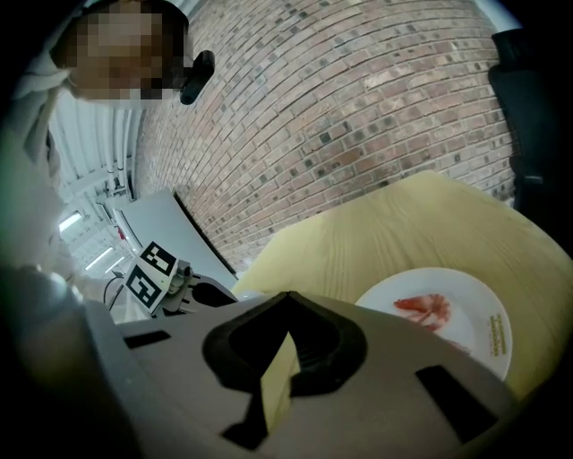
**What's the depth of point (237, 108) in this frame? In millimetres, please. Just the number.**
559

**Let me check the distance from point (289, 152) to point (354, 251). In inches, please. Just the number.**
21.9

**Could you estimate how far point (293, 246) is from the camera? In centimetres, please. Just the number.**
39.0

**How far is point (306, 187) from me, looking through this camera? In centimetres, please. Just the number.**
66.6

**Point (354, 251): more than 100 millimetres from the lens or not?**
Yep.

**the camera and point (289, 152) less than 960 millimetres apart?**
Yep.

